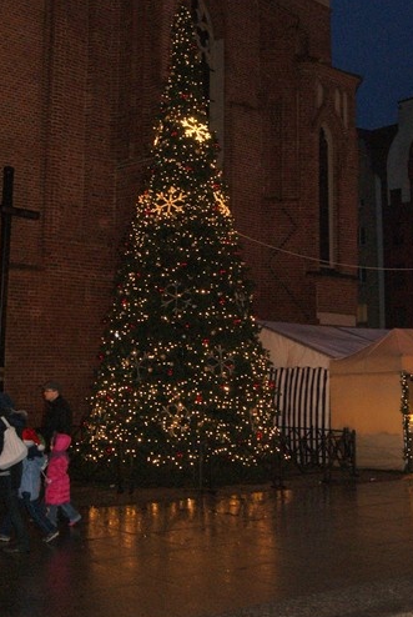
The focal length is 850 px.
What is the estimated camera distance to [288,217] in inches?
836

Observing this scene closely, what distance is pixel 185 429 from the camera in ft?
43.6

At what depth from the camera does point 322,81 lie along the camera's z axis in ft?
75.6

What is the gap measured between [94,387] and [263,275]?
25.1ft

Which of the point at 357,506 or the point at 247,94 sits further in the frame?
the point at 247,94

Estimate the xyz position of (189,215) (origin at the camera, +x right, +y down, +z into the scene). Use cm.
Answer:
(-30, -158, 1437)

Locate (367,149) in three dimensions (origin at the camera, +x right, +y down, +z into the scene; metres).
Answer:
(8.88, -8.77, 46.37)

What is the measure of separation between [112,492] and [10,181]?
5268mm

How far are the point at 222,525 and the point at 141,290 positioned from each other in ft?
16.7

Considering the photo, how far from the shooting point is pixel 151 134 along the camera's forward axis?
16954 mm

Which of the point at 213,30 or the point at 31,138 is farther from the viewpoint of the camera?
the point at 213,30

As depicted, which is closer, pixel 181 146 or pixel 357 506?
pixel 357 506

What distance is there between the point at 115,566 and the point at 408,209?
38825 mm

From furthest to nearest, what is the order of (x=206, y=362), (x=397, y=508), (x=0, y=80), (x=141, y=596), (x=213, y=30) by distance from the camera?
(x=213, y=30), (x=0, y=80), (x=206, y=362), (x=397, y=508), (x=141, y=596)

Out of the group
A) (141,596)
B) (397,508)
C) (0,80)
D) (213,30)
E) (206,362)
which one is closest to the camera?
(141,596)

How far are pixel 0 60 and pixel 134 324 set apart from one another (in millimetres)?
6339

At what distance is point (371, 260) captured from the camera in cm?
4639

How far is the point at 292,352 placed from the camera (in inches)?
676

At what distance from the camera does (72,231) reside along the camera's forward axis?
17268 millimetres

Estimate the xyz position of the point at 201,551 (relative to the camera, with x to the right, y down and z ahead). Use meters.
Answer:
(-0.05, 2.43, 8.63)

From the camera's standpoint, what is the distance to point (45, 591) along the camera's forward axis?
702 cm

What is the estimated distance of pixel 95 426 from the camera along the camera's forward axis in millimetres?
13981

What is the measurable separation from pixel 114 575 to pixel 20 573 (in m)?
0.84
